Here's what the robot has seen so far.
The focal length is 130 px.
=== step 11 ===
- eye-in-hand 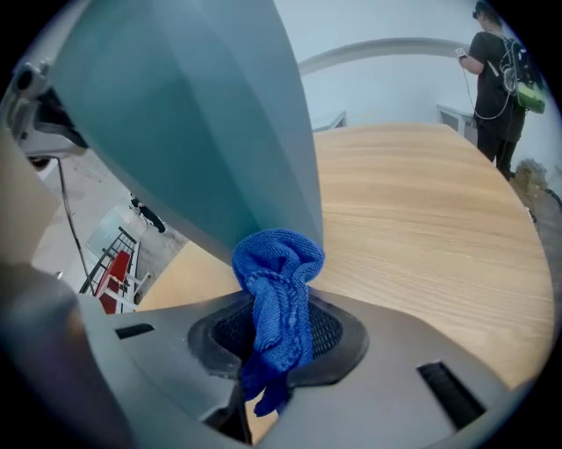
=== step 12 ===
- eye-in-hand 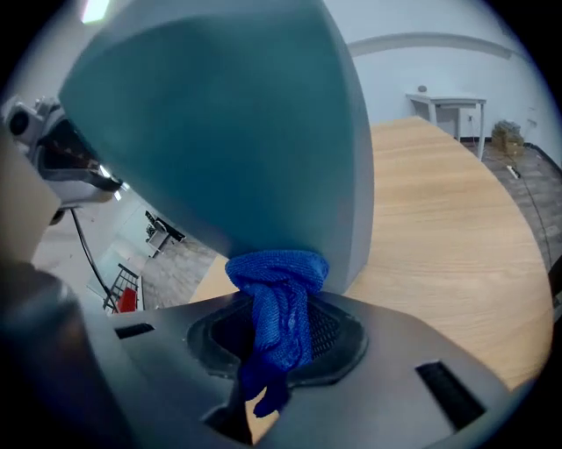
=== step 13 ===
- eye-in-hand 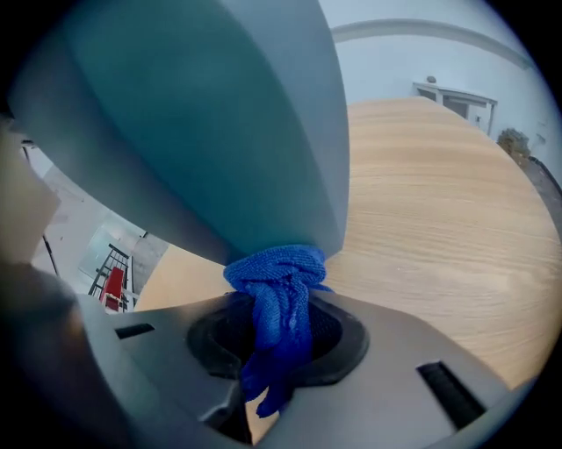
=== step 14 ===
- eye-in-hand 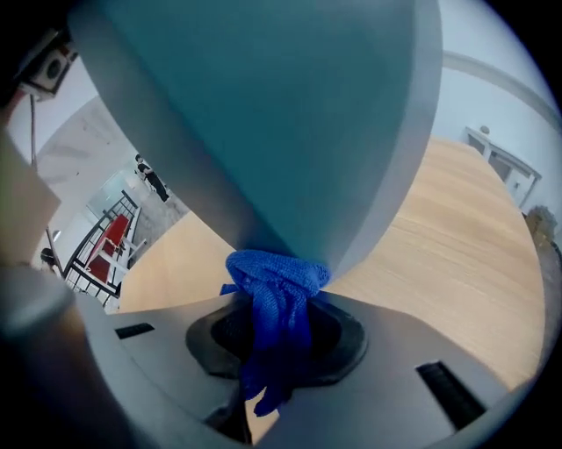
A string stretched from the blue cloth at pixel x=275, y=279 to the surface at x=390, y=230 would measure 16.6 centimetres.
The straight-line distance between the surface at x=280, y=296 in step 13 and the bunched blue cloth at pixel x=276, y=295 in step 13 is 0.3 centimetres.
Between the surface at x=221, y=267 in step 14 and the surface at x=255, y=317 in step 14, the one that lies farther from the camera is the surface at x=221, y=267 in step 14.
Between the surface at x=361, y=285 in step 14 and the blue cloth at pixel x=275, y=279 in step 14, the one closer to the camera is the blue cloth at pixel x=275, y=279 in step 14.
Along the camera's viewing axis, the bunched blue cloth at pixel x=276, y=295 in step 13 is 8.0 centimetres out.
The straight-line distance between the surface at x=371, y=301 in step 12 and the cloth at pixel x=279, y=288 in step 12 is 16.8 centimetres.
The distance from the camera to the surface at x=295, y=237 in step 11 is 9.6 centimetres.
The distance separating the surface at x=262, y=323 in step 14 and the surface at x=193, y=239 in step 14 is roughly 27.2 centimetres.
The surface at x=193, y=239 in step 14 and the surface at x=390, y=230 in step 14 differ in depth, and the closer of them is the surface at x=390, y=230 in step 14.
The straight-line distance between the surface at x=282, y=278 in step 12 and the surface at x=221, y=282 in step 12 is 33.4 centimetres.
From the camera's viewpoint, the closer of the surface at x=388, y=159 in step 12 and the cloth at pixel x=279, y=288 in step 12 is the cloth at pixel x=279, y=288 in step 12.
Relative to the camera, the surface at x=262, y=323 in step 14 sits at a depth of 7.3 centimetres.
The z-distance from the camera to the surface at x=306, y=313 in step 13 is 7.3 centimetres.
